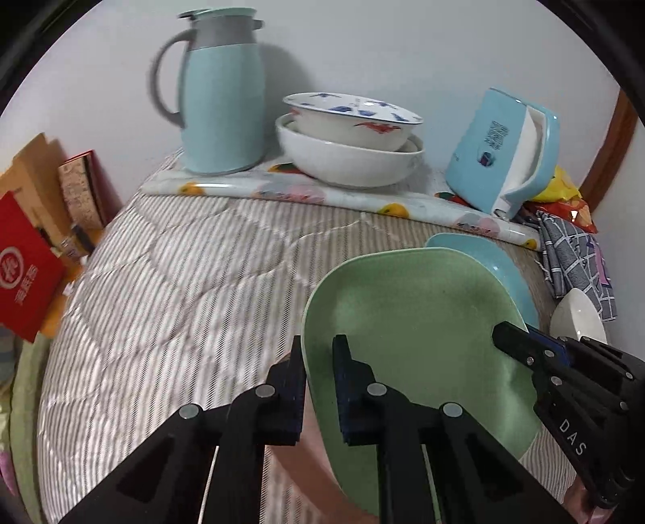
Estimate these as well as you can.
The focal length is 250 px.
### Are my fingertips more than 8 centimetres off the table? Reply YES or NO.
NO

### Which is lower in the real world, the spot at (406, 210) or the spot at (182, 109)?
the spot at (406, 210)

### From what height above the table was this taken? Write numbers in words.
eighteen centimetres

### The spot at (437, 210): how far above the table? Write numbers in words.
two centimetres

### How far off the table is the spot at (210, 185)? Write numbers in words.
two centimetres

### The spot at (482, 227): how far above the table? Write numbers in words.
two centimetres

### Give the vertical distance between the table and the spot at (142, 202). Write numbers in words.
zero centimetres

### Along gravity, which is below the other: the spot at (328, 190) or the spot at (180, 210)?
the spot at (180, 210)

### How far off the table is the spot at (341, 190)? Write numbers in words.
two centimetres

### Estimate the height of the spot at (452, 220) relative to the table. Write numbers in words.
two centimetres

